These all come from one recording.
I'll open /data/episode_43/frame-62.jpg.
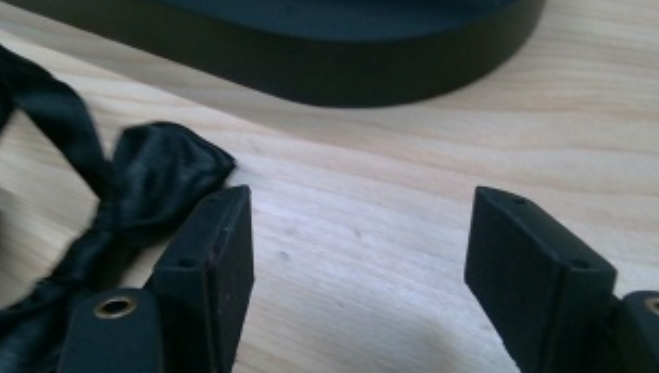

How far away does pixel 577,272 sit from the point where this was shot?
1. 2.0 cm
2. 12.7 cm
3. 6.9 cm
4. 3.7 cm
3.
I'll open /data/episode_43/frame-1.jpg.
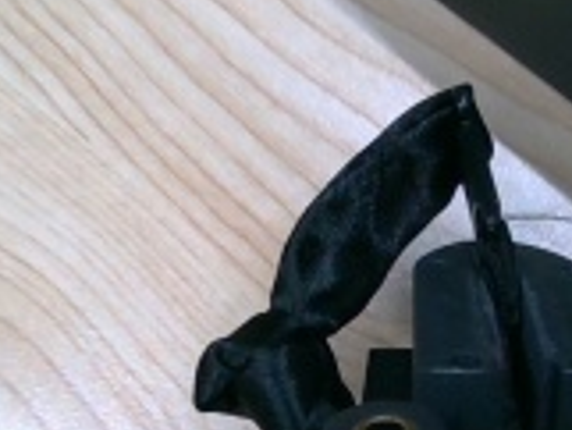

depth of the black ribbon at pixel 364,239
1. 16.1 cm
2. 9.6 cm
2.
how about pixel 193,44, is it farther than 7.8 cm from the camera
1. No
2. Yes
2.
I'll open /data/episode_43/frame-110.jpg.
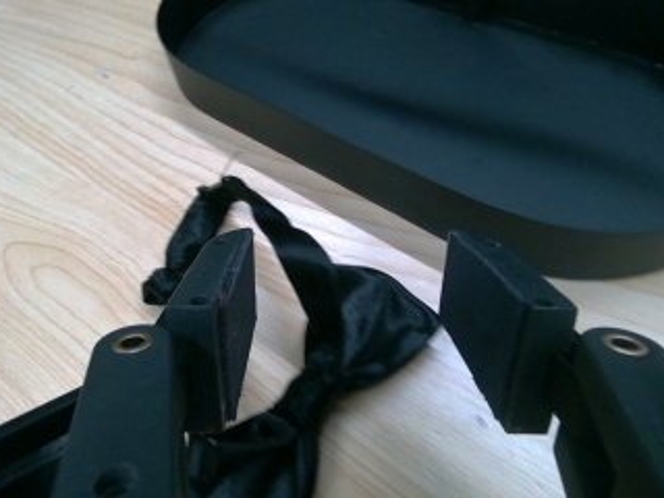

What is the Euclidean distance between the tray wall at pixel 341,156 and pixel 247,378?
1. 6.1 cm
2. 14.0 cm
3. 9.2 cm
3.
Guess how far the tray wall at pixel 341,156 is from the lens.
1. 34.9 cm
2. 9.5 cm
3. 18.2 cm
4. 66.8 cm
3.
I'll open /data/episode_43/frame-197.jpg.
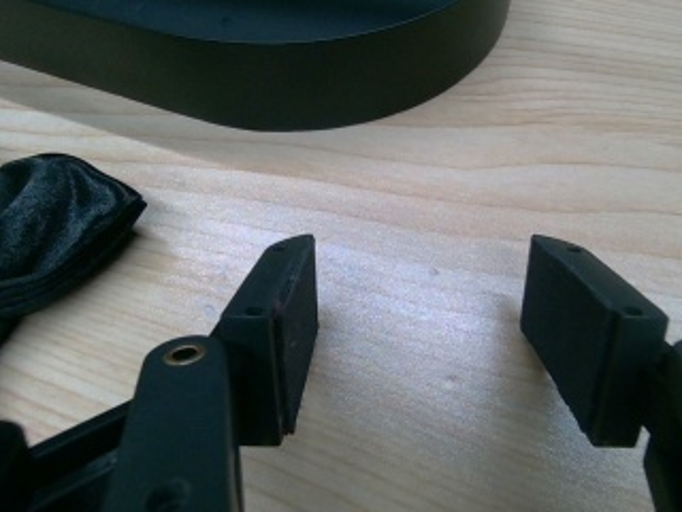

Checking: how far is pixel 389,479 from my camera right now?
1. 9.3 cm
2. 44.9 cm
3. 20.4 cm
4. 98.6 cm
1.
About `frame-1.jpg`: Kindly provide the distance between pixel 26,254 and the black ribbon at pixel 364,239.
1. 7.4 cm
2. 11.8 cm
1.
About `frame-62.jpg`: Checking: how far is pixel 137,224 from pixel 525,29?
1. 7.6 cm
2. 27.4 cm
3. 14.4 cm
3.
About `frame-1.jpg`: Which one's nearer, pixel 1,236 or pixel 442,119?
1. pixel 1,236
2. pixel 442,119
2.
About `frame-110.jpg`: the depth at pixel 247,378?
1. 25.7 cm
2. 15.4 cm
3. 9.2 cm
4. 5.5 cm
2.
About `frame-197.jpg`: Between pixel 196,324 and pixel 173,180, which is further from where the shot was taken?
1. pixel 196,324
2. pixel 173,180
2.
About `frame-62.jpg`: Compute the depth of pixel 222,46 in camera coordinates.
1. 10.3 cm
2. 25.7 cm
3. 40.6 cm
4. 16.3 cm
4.
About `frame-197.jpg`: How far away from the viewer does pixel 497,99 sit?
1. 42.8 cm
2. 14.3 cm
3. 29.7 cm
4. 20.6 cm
2.
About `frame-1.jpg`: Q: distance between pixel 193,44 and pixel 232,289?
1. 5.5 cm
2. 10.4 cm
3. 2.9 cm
1.
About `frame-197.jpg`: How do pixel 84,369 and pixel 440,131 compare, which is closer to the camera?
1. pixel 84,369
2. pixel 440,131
1.
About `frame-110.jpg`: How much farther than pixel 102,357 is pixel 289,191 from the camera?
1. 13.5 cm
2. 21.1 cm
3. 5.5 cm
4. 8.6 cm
1.
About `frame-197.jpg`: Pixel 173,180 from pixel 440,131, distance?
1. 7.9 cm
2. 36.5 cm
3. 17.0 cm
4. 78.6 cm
1.
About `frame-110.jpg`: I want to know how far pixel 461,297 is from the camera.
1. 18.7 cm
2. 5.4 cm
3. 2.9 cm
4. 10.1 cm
4.
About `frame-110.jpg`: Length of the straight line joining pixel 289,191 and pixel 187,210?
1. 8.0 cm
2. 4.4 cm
2.
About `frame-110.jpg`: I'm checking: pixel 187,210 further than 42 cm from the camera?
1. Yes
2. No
2.
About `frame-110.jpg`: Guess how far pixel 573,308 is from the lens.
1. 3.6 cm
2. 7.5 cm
2.
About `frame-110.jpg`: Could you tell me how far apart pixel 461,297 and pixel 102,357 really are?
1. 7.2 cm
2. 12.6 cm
1.
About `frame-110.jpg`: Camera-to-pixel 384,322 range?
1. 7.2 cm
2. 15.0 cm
2.
